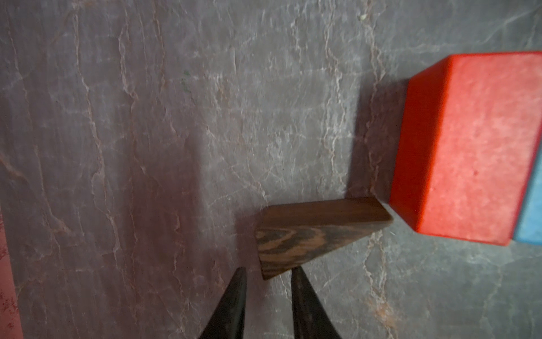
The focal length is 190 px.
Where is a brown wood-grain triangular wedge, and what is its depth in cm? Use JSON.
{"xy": [300, 231], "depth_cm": 8.5}
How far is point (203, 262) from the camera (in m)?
0.14
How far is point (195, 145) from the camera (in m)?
0.12
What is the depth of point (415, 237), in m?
0.10
